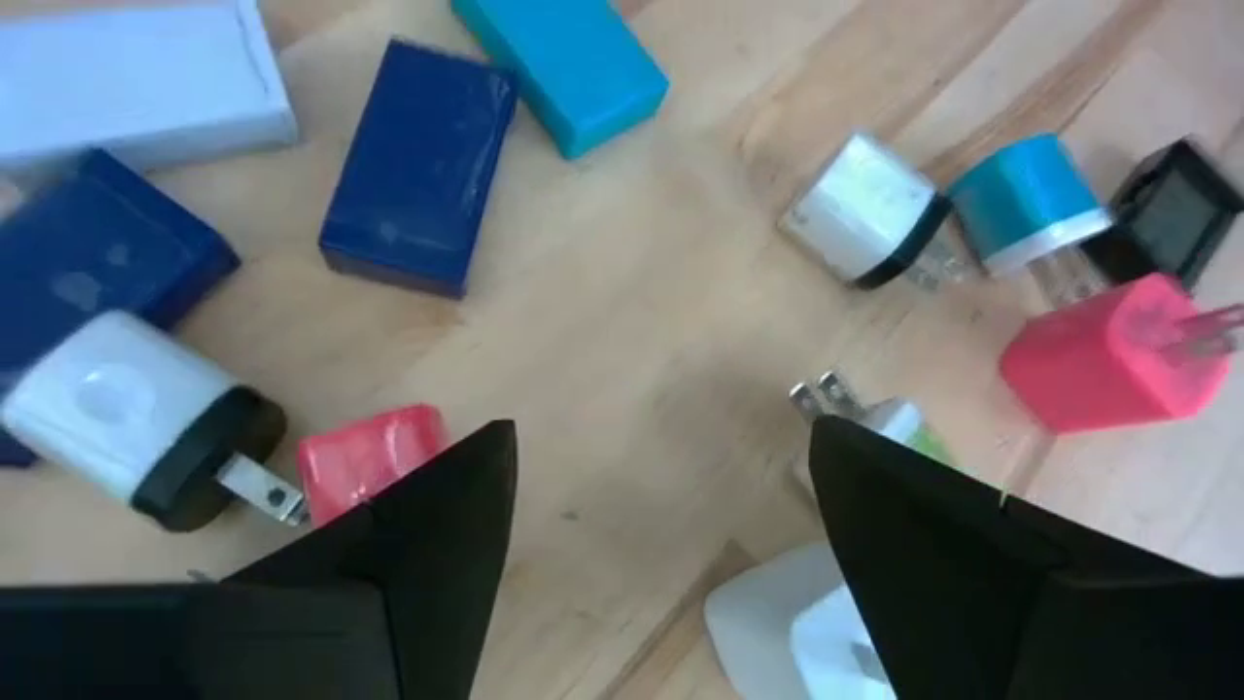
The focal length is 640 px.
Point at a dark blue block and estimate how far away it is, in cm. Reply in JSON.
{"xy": [399, 234], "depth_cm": 14.8}
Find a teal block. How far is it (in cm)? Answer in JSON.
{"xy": [593, 84], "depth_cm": 17.3}
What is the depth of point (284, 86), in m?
0.15
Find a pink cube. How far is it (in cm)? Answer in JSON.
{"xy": [356, 457], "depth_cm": 12.9}
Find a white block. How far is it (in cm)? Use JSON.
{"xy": [140, 80], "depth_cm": 14.4}
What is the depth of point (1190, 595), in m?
0.04
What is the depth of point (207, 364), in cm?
12.3
